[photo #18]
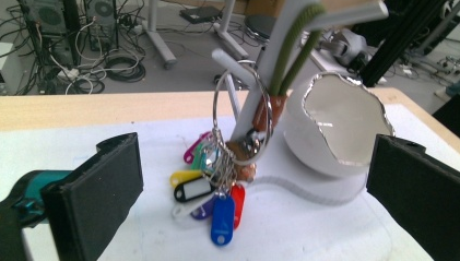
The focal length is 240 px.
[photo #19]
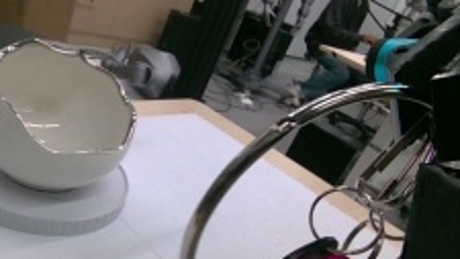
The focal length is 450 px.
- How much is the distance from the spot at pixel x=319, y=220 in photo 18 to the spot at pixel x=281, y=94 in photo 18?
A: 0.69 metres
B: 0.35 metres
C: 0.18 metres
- C
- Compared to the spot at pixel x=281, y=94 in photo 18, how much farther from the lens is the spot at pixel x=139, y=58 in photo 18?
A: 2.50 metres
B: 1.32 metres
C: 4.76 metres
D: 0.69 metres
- B
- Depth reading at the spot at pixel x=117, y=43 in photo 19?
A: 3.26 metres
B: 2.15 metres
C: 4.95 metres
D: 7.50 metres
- A
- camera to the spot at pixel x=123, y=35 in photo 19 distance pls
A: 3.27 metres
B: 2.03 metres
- A
